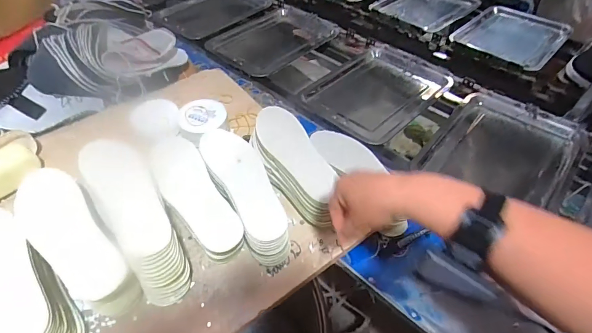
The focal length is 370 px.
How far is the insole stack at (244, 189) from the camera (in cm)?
65.2
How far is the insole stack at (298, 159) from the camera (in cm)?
70.2
